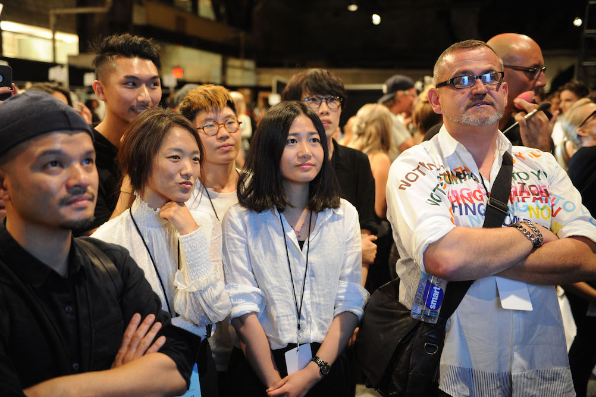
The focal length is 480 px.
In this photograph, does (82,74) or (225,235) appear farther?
(82,74)

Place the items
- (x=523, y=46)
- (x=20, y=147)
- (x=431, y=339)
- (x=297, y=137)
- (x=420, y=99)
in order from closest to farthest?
(x=20, y=147) → (x=431, y=339) → (x=297, y=137) → (x=523, y=46) → (x=420, y=99)

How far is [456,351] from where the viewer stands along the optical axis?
185 centimetres

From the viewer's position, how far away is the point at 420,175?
1968mm

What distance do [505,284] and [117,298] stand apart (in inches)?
55.1

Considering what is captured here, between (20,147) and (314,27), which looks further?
(314,27)

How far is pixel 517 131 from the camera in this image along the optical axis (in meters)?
2.89

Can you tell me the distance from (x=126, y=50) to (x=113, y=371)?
6.26 ft

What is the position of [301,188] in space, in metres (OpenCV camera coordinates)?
(0.02, -0.05, 2.31)

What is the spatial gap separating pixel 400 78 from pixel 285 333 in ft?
14.4

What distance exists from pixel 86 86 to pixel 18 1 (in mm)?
4721

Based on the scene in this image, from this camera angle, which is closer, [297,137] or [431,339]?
[431,339]

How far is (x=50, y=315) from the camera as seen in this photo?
1267 mm

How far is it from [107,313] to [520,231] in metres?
1.46

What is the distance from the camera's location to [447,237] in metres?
1.80

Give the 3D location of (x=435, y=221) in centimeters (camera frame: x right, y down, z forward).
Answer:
(52, 9, 183)

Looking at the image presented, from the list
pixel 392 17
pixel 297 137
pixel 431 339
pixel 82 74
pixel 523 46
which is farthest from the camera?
pixel 392 17

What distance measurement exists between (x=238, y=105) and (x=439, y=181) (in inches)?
186

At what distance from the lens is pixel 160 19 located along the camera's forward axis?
14.6 metres

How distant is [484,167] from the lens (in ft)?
6.82

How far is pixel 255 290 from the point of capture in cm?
206

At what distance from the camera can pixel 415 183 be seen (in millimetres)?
1948

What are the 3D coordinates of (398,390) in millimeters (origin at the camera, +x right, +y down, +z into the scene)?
(395, 750, 1896)
